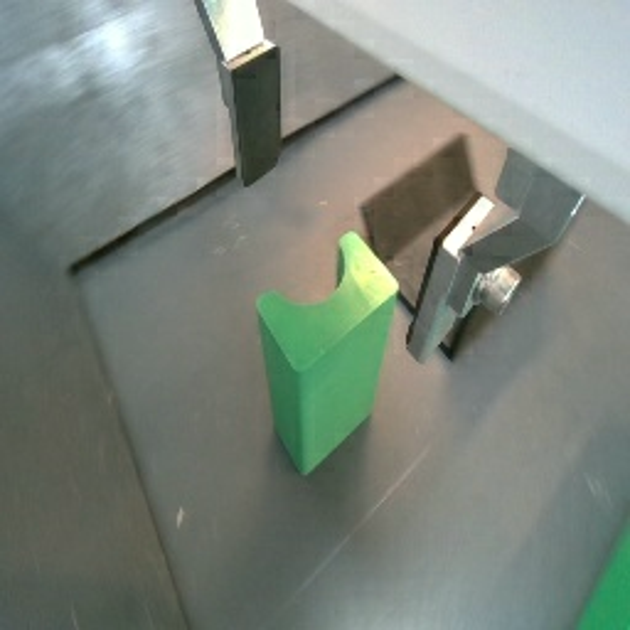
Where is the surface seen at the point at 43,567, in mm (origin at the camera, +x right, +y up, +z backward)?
(-118, -83, -170)

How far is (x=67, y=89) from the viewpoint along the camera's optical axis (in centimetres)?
30.1

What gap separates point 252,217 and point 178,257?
68 mm

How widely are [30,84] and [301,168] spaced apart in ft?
0.728

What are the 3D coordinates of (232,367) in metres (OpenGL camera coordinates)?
(-0.053, -0.027, -0.275)

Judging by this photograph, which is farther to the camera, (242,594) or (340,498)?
(340,498)

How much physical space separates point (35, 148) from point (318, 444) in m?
0.274

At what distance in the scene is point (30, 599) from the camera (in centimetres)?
16.0

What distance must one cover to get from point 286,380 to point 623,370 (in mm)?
254

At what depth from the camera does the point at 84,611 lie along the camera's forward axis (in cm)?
17.0

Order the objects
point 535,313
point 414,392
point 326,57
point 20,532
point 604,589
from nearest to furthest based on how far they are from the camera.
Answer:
point 20,532 → point 604,589 → point 414,392 → point 535,313 → point 326,57

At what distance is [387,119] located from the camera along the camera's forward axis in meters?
0.406

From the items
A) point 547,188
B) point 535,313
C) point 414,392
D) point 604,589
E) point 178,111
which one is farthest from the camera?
point 178,111

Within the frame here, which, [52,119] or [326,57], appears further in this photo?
[326,57]

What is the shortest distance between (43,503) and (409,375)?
0.222 m

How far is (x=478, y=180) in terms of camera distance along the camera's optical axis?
0.363m

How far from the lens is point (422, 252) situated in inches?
12.36

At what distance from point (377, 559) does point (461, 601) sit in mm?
47

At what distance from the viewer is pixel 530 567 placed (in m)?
0.217

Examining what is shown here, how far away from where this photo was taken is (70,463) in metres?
0.208

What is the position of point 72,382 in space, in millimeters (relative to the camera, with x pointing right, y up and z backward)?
(-149, -31, -242)

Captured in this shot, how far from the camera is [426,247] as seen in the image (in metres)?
0.316

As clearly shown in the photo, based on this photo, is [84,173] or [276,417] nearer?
[276,417]
